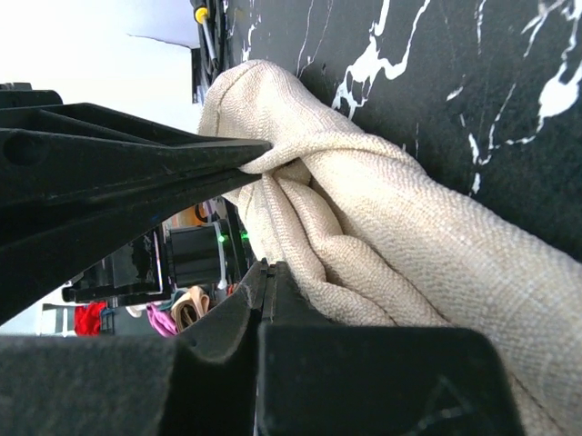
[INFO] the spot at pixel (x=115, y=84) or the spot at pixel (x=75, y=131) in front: spot at pixel (x=75, y=131)
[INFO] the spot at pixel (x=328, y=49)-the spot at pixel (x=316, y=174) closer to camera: spot at pixel (x=316, y=174)
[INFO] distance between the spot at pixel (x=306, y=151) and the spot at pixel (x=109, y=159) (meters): 0.06
